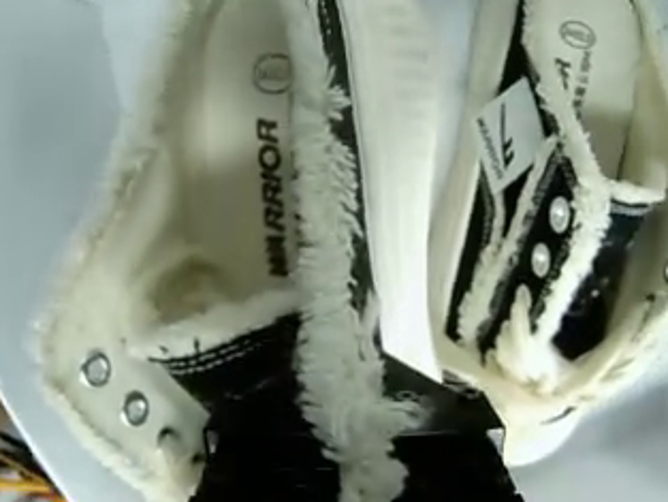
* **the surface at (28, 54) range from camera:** 5.5 in
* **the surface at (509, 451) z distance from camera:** 7.8 in
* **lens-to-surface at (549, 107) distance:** 5.4 in
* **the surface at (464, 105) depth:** 7.8 in
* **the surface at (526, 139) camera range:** 6.1 in
